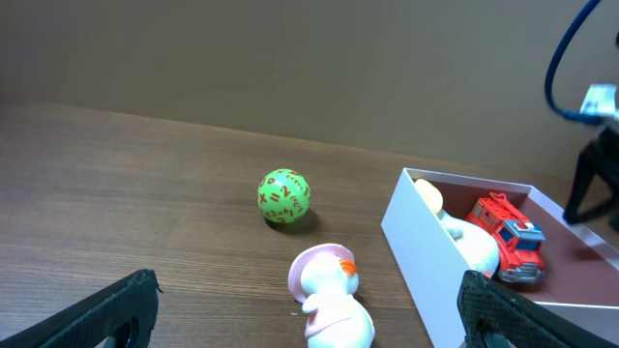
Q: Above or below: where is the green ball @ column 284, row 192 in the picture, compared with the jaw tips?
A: Above
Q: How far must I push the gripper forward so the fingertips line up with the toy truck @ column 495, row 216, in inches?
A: 9.8 inches
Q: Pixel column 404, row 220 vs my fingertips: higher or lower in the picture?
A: Higher
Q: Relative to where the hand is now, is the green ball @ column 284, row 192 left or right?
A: Left
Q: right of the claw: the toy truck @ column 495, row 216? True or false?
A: True
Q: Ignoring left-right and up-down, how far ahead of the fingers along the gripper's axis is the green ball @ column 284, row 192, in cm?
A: 23.7 centimetres
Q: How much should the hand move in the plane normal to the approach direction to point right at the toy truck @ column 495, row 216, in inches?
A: Right by 8.8 inches, down by 5.5 inches
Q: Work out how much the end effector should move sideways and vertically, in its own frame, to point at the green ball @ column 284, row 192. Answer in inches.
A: Left by 1.1 inches, down by 4.0 inches
